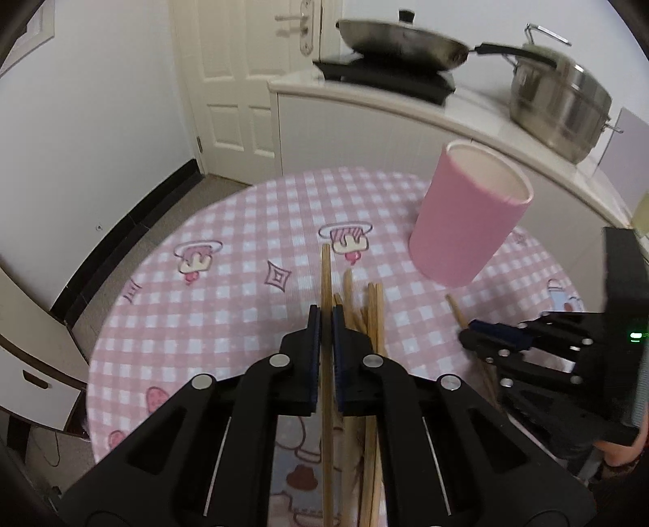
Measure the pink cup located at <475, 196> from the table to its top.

approximately 0.108 m

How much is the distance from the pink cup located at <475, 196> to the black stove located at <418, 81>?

approximately 0.354 m

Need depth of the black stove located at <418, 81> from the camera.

approximately 0.359 m

